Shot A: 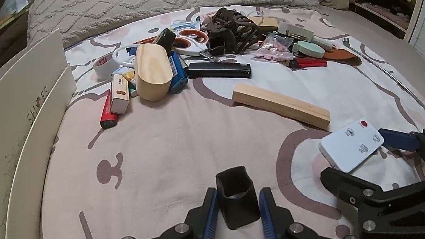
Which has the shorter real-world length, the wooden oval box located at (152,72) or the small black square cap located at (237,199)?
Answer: the small black square cap
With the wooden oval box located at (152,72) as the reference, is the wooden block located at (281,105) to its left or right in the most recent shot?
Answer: right
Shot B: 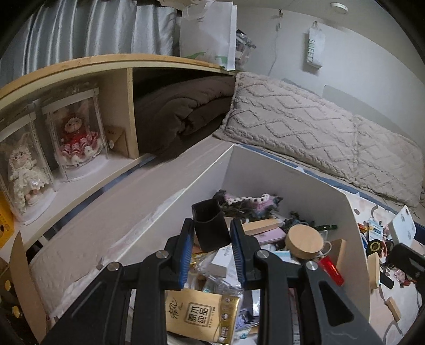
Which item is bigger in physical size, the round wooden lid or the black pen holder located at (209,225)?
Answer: the round wooden lid
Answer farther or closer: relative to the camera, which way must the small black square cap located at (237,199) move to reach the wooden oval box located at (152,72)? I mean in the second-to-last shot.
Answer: farther
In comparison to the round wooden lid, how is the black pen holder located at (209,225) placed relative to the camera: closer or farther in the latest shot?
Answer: closer
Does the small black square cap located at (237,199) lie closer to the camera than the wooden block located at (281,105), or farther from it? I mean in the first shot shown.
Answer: closer
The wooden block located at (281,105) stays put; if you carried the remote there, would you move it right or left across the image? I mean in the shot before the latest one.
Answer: left
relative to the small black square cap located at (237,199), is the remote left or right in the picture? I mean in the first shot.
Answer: right
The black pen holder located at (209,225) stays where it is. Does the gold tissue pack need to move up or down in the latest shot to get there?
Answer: up
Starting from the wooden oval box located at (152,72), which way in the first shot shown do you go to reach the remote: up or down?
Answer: down
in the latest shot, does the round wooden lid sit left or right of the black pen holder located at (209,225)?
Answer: right
